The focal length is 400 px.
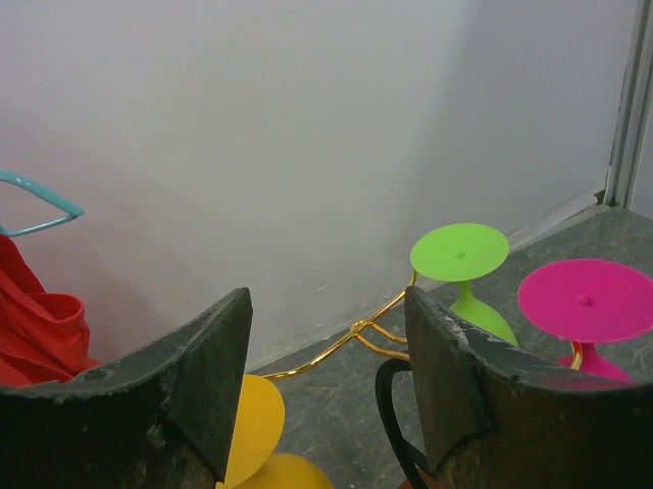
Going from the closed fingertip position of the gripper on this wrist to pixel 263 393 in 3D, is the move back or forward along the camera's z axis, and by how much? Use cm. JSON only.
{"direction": "forward", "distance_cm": 9.6}

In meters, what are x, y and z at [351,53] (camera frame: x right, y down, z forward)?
(0.021, -0.219, 0.455)

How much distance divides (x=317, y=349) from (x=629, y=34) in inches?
26.68

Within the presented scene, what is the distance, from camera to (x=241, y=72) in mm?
425

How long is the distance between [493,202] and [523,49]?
225mm

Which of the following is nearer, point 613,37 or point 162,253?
point 162,253

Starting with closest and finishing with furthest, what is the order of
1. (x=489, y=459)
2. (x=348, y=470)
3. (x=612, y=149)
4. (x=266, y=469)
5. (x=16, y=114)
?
(x=489, y=459) < (x=266, y=469) < (x=16, y=114) < (x=348, y=470) < (x=612, y=149)

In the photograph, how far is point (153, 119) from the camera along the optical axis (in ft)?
1.368

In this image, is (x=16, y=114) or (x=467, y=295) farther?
(x=16, y=114)

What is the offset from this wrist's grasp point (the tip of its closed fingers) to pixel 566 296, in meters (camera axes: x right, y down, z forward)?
(0.149, 0.014, 0.098)

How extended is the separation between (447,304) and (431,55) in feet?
1.184

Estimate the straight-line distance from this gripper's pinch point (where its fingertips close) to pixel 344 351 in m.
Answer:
0.471

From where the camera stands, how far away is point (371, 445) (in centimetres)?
47.0

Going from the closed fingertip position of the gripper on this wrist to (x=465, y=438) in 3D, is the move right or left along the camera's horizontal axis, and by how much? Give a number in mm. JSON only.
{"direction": "right", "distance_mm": 30}

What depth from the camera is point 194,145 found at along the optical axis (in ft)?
1.452

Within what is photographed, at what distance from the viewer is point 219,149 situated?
453mm

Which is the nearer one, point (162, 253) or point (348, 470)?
point (348, 470)

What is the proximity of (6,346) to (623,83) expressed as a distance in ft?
2.879

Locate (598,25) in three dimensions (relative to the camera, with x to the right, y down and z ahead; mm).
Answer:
(386, -317, 572)

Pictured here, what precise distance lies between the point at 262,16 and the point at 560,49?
1.407 ft

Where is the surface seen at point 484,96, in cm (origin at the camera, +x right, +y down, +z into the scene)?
(20.9, -20.4, 54.6)

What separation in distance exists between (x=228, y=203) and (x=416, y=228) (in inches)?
11.07

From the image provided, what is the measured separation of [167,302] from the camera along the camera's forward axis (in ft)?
1.707

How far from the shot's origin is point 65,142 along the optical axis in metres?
0.401

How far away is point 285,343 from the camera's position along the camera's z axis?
0.616 m

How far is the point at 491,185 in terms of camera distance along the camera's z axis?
0.627 m

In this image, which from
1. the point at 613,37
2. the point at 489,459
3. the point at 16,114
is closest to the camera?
the point at 489,459
